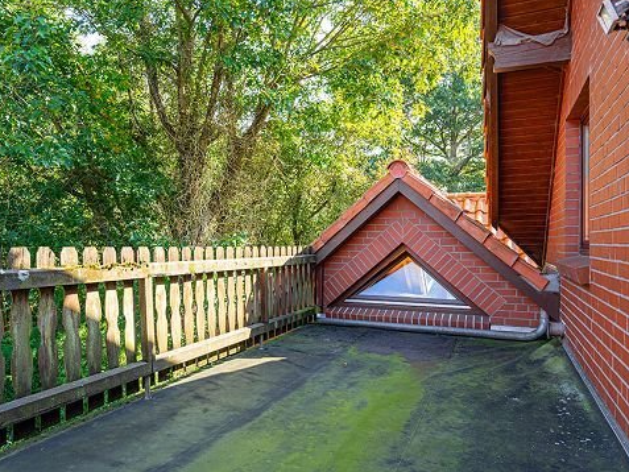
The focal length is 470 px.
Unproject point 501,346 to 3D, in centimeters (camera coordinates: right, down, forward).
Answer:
(207, 123, 539)

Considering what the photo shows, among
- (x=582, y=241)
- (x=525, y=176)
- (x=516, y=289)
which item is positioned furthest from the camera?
(x=525, y=176)

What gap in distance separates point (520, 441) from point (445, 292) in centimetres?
368

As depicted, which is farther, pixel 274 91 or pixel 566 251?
pixel 274 91

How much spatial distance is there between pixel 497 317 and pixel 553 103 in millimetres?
2613

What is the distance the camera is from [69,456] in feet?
8.26

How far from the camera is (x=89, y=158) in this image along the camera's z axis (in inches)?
290

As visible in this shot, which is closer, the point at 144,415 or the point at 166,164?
the point at 144,415

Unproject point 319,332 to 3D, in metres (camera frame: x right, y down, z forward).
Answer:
(0.06, 1.26, 6.14)

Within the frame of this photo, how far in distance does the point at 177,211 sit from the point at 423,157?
15.9 m

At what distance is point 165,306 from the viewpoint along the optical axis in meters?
4.09

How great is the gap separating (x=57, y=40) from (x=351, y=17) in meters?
5.70

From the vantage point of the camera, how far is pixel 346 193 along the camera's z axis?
1439cm

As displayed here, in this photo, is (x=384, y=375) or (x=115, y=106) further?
(x=115, y=106)

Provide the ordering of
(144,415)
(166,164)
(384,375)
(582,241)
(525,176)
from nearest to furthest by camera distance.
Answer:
1. (144,415)
2. (384,375)
3. (582,241)
4. (525,176)
5. (166,164)

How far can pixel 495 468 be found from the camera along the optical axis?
96.3 inches

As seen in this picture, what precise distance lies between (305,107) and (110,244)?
421 centimetres

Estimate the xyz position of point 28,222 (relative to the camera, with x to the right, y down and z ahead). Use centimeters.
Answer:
(-418, -20, 666)

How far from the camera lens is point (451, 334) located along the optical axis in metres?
6.00

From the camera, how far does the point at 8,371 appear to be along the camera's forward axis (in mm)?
5422

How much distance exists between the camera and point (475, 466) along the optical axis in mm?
2470

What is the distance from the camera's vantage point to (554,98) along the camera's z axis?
570cm

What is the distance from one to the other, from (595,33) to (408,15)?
20.2 ft
